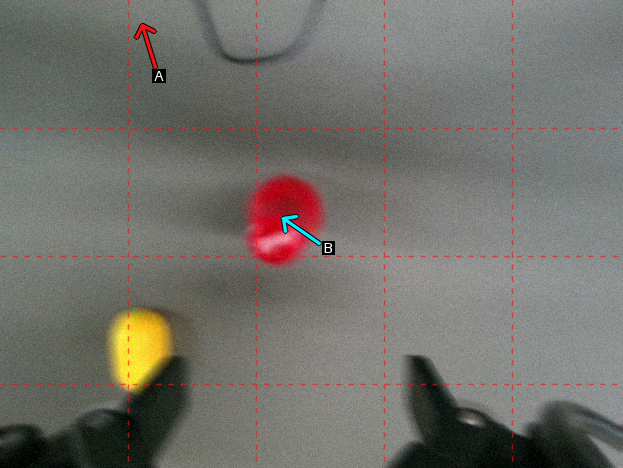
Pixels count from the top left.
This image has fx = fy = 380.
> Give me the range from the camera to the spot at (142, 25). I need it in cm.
32.5 cm.
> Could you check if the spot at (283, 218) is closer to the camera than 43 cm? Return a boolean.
True
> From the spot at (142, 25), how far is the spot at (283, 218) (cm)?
26.1 cm.
